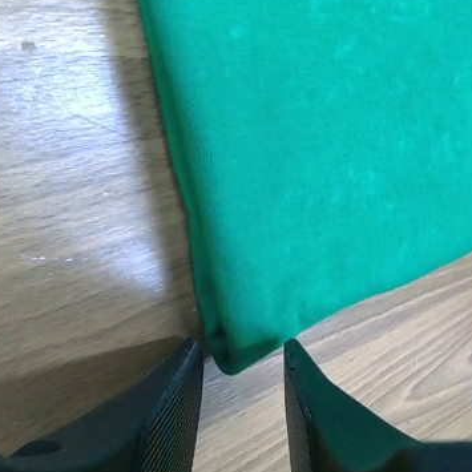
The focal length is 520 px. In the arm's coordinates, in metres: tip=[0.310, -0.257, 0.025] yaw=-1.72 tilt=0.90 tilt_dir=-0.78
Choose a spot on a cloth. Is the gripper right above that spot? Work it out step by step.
Cloth: at (374, 118)
Where the gripper would land: (239, 351)
Error right in the picture ≈ 0.051 m
Error up in the picture ≈ 0.067 m
Picture right, in the arm's axes = (cos(yaw), sin(yaw)) = (cos(-1.72), sin(-1.72)) = (-0.149, -0.989)
Picture up, in the arm's axes = (-sin(yaw), cos(yaw)) = (0.989, -0.149)
Move = error right × picture right + error up × picture up = 0.051 × (-0.149, -0.989) + 0.067 × (0.989, -0.149) = (0.059, -0.060) m
Target = tip + move = (0.310, -0.257) + (0.059, -0.060) = (0.369, -0.317) m
Distance to move = √(0.059² + (-0.060)²) = 0.084 m
Lined up (within 0.02 m)? 0.084 ≥ 0.02, so no
